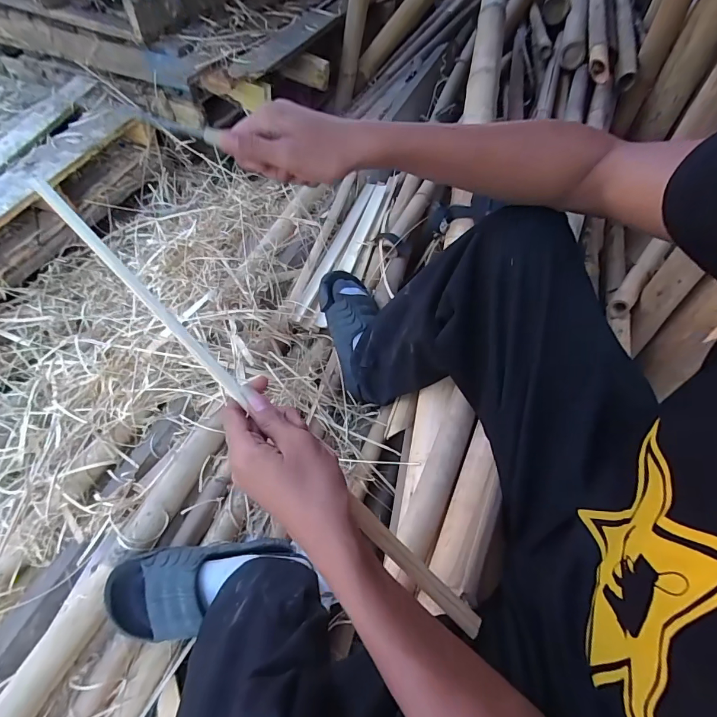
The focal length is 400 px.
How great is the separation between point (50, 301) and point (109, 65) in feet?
2.42

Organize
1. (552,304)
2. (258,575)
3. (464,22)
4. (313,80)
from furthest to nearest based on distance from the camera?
1. (464,22)
2. (313,80)
3. (258,575)
4. (552,304)

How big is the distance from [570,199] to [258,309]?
558 millimetres

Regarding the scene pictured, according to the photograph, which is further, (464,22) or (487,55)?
(464,22)

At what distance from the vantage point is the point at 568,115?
1070 millimetres

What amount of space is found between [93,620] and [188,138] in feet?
3.92

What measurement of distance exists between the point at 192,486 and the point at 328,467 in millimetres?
459

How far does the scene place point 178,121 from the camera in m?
1.19

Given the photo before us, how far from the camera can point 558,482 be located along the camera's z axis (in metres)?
0.43

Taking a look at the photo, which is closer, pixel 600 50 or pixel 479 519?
pixel 479 519

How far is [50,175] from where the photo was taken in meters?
0.97

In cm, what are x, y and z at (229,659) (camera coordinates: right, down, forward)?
(-11.5, 26.8, 35.8)

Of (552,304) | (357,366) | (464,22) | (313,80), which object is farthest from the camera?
(464,22)

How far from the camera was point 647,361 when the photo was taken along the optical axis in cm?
77.5

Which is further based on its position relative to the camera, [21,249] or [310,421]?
[21,249]

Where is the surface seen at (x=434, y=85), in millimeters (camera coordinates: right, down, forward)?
(239, -863, 1271)

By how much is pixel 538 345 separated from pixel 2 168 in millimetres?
1239

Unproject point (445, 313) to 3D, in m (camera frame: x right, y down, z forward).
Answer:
(0.099, -0.051, 0.454)

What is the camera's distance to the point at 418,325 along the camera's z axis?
51.8 cm

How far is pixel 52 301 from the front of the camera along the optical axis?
0.94m

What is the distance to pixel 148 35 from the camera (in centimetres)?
100.3

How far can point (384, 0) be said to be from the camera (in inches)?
51.16

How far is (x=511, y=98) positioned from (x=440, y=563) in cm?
141.7
